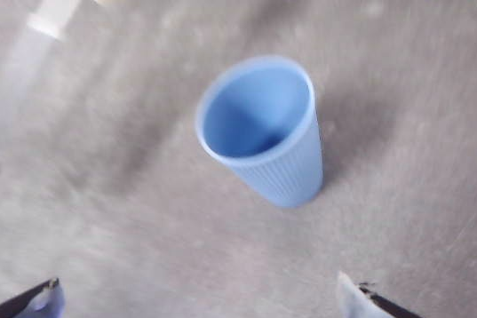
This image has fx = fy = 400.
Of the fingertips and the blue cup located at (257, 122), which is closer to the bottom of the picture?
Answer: the fingertips
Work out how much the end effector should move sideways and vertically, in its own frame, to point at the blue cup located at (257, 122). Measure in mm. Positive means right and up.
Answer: 44, 22
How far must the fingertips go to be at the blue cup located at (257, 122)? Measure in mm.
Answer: 223
